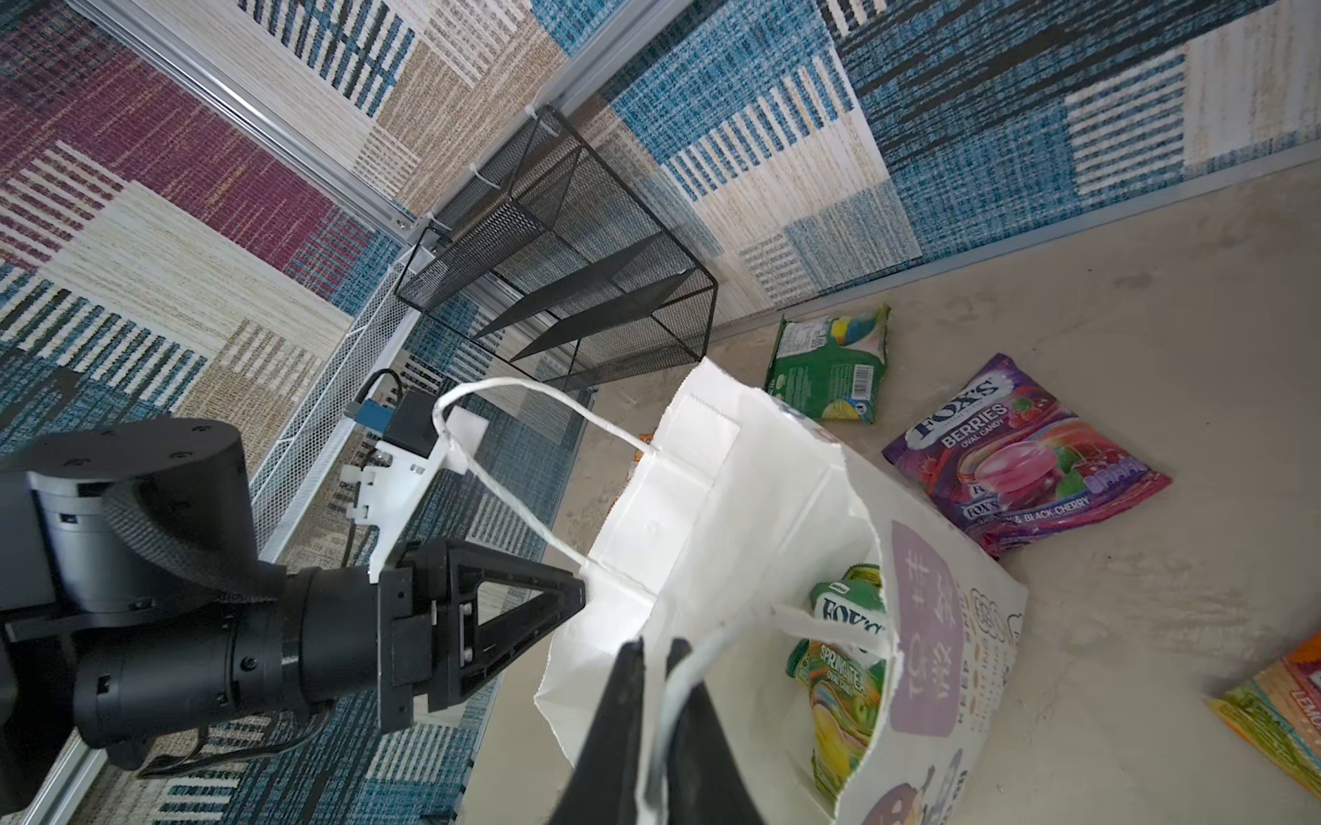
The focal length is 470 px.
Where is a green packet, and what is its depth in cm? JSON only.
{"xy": [828, 368], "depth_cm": 52.4}
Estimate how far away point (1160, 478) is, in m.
0.318
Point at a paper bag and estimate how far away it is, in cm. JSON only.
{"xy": [709, 511], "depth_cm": 27.9}
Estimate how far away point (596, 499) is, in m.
0.756
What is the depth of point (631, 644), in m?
0.091
